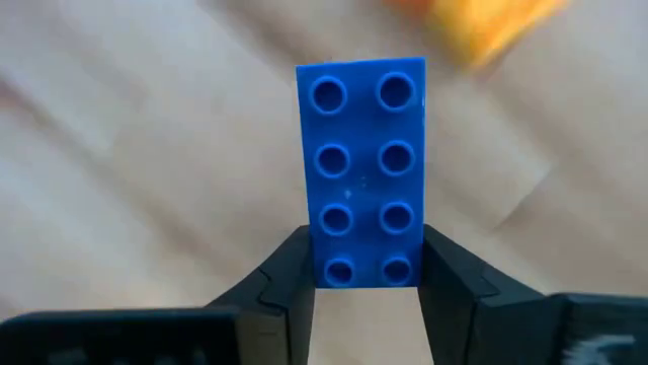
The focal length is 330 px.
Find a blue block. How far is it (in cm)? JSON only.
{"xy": [360, 95], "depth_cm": 8.3}
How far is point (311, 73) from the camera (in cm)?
8.2
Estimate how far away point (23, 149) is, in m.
0.160
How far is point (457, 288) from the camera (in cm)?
6.9
